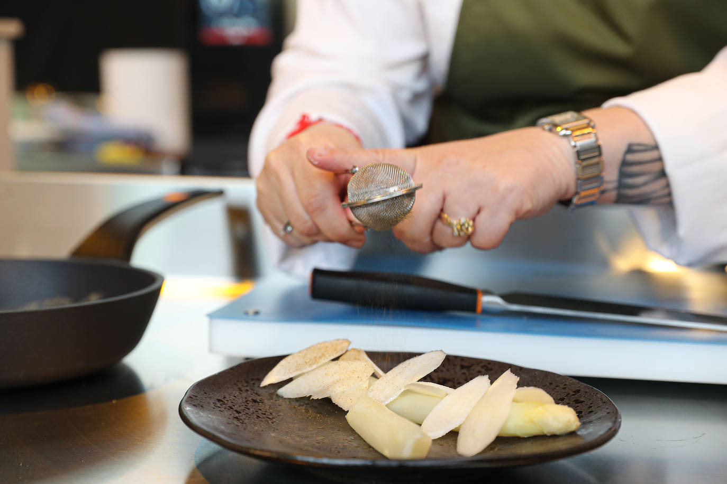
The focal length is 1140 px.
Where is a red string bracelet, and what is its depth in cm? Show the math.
Location: (310, 122)
Endpoints: (295, 124), (360, 136)
Apparent span = √((360 − 295)² + (136 − 124)²) = 66 px
Real span ≈ 5.1 cm
Distance = focal length × real span / apparent span = 1140 × 5.1 / 66 = 88.1 cm
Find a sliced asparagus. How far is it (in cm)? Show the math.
Location: (388, 430)
Endpoints: (351, 408), (426, 454)
Apparent span = √((426 − 351)² + (454 − 408)²) = 88 px
Real span ≈ 4.2 cm
Distance = focal length × real span / apparent span = 1140 × 4.2 / 88 = 54.4 cm
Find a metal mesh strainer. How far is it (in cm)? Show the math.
Location: (381, 195)
Endpoints: (343, 206), (421, 184)
Apparent span = √((421 − 343)² + (206 − 184)²) = 81 px
Real span ≈ 4.6 cm
Distance = focal length × real span / apparent span = 1140 × 4.6 / 81 = 64.7 cm
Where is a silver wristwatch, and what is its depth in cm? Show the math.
Location: (583, 154)
Endpoints: (566, 111), (595, 203)
Apparent span = √((595 − 566)² + (203 − 111)²) = 96 px
Real span ≈ 6.5 cm
Distance = focal length × real span / apparent span = 1140 × 6.5 / 96 = 77.2 cm
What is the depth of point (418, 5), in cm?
99.0
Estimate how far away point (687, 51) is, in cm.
90.4
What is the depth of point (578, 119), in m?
0.770
